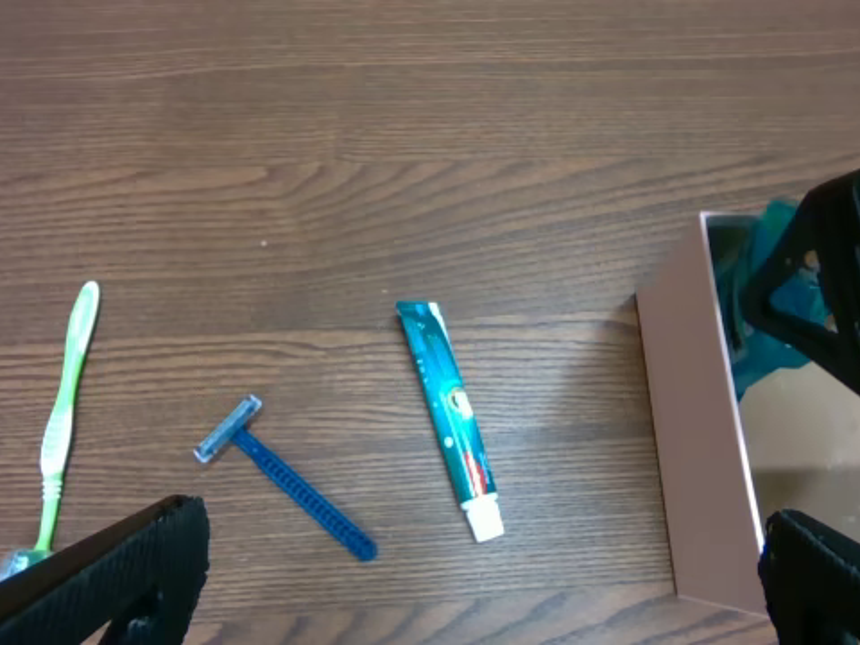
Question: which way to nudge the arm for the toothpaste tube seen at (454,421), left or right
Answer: Confirmed: left.

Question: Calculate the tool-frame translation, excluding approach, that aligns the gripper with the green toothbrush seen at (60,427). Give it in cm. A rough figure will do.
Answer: The alignment correction needed for the green toothbrush seen at (60,427) in gripper coordinates is 24 cm left and 12 cm down.

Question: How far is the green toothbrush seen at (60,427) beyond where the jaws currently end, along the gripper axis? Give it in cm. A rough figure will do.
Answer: 20 cm or so.

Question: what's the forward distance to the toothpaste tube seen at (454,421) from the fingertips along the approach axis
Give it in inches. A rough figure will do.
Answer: The toothpaste tube seen at (454,421) is 8 in ahead.

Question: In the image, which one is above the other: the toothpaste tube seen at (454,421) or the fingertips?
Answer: The toothpaste tube seen at (454,421) appears above the fingertips in the image.

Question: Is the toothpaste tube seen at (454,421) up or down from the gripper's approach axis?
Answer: In the end effector's frame, the vertical direction toward the toothpaste tube seen at (454,421) is down.

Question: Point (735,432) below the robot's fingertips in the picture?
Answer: No.

